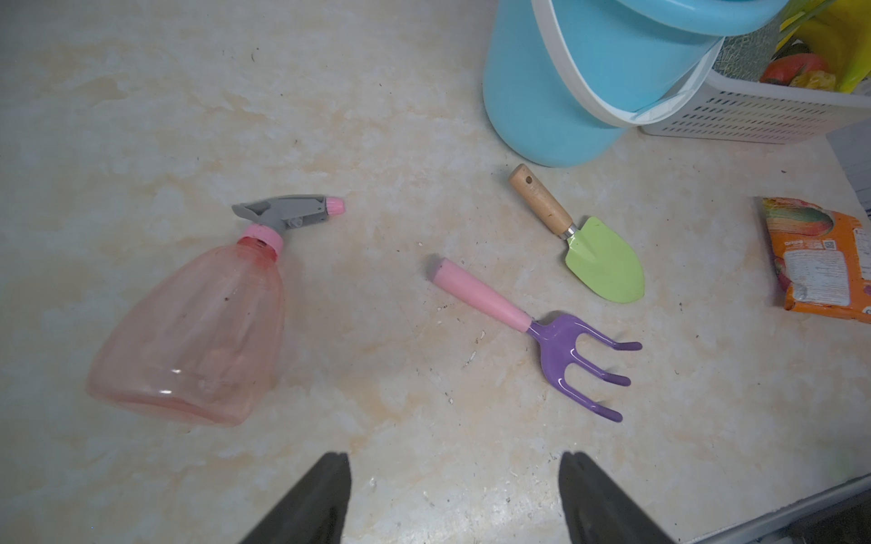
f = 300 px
Were this image turned on its side clockwise, would the pink translucent spray bottle at (x=186, y=357) be shown above or below the light-green wooden-handled trowel? -> above
Suppose the light-green wooden-handled trowel is dragged straight away from the pink translucent spray bottle at (x=186, y=357). Which way does it move in the camera's view, right or left? -> right
